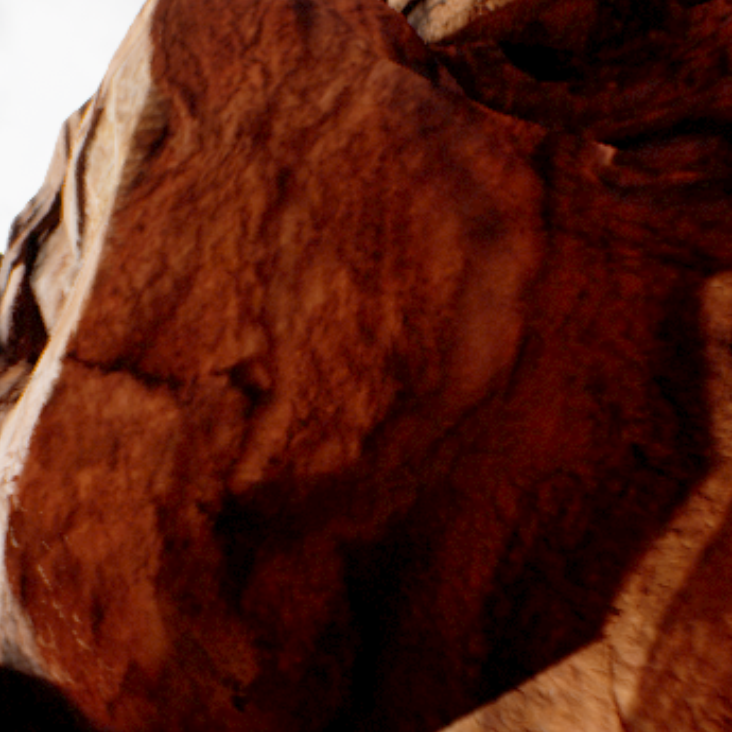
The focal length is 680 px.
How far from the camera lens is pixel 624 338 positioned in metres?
2.47

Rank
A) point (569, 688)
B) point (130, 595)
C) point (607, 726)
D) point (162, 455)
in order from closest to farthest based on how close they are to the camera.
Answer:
point (607, 726)
point (569, 688)
point (130, 595)
point (162, 455)

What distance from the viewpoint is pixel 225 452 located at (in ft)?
9.83

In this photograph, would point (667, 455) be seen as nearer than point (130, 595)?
Yes

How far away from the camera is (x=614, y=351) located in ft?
8.14

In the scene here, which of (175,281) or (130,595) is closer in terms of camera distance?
(130,595)

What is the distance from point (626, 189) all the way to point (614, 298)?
792mm

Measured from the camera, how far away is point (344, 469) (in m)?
2.97

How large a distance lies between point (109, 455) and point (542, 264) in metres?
2.07

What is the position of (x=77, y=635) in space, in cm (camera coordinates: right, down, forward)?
(-131, 123, 295)

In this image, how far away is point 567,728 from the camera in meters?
2.00

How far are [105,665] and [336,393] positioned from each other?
1.62 meters

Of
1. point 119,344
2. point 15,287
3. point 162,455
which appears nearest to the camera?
point 162,455

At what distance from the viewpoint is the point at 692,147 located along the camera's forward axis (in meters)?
3.16

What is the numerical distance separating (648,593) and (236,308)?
2.19m

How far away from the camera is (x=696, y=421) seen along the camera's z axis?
2180 millimetres

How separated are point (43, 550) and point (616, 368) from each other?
2.58 meters

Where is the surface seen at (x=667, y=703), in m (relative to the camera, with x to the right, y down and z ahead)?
(0.90, 1.01, 1.87)

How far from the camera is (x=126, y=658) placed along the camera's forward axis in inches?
113

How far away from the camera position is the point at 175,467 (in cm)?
300

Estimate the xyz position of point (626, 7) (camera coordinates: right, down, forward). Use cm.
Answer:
(229, -306, 651)

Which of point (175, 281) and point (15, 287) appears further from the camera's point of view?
point (15, 287)

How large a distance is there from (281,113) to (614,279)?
209 cm
